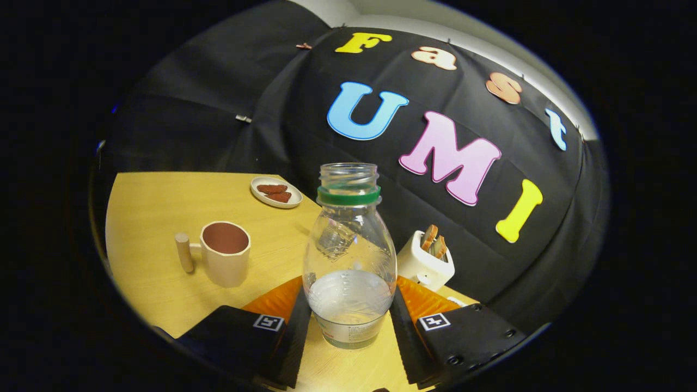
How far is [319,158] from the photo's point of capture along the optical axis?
0.779m

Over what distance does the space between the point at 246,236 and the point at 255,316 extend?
211 mm

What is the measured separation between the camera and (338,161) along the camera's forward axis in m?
0.745

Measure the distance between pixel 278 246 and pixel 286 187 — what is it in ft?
1.293

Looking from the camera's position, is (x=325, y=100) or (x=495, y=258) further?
(x=325, y=100)

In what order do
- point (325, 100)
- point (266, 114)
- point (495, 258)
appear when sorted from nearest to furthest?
point (495, 258) → point (325, 100) → point (266, 114)

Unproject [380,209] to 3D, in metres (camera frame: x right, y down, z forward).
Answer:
(0.111, 0.031, 0.704)

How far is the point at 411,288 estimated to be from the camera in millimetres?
107

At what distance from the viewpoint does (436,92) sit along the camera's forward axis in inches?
22.02

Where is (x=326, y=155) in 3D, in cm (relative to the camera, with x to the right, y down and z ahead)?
(-11.6, -24.4, 76.4)

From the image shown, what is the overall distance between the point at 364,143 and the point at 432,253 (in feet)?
1.780

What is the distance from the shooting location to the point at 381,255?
9.3 cm

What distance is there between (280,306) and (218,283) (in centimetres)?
23.5

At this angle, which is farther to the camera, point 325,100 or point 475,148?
point 325,100

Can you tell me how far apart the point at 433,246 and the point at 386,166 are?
39.5cm

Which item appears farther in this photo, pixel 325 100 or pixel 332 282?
pixel 325 100

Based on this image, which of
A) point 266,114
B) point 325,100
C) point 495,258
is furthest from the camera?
point 266,114

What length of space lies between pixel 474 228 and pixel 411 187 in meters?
0.325

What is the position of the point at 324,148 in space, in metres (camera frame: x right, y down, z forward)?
(-0.127, -0.280, 0.764)

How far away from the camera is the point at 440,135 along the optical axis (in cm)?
58.5

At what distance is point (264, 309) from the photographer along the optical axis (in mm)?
76

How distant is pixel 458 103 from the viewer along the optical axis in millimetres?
537

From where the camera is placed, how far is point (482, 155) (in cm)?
53.8
